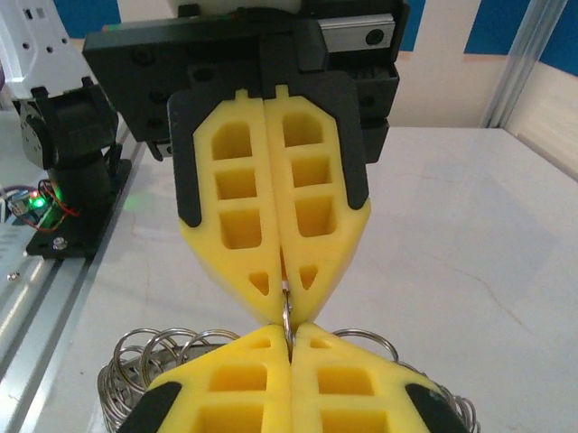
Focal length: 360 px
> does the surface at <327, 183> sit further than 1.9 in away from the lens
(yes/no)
yes
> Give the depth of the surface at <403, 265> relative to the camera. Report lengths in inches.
approximately 15.7 in
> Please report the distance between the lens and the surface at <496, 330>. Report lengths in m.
approximately 0.337 m
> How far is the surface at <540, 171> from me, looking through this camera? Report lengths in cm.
approximately 60.1 cm
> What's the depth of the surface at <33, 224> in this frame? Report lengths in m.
approximately 0.398 m
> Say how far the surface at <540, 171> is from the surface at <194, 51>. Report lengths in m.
approximately 0.678 m
